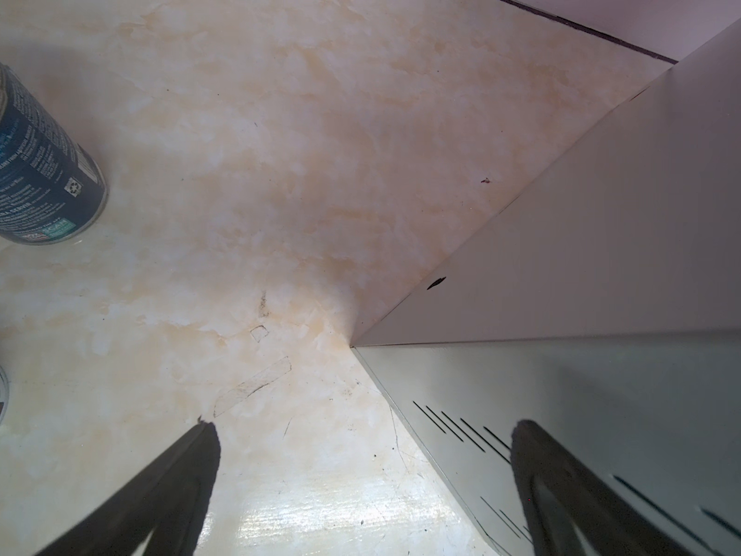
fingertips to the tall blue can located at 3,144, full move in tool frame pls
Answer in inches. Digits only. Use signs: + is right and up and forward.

(-7.6, 2.6, 4.7)

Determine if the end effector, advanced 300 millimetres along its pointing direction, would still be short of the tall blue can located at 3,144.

no

